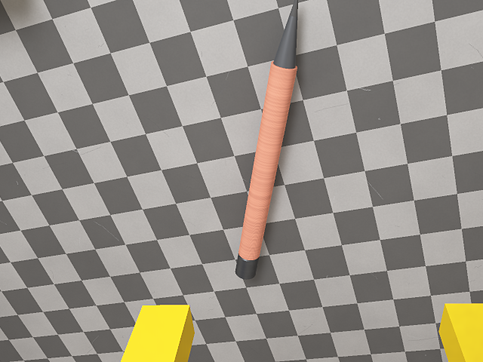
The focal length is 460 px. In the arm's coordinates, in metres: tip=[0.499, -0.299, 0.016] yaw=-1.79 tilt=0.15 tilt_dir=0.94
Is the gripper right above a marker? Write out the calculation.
Marker: at (269, 148)
Spot straight below the gripper: (340, 152)
Offset right in the picture ~ -0.032 m
Offset up in the picture ~ 0.005 m
Picture right, in the arm's axes = (cos(yaw), sin(yaw)) = (cos(-1.79), sin(-1.79)) = (-0.217, -0.976)
Picture up, in the arm's axes = (-sin(yaw), cos(yaw)) = (0.976, -0.217)
Move = offset right * picture right + offset up * picture up = -0.032 * (-0.217, -0.976) + 0.005 * (0.976, -0.217) = (0.012, 0.030) m
Goal = tip + move = (0.499, -0.299) + (0.012, 0.030) = (0.511, -0.269) m
Distance to move = sqrt(0.012**2 + 0.030**2) = 0.032 m
Lined up (within 0.02 m)? 0.032 >= 0.02, so no
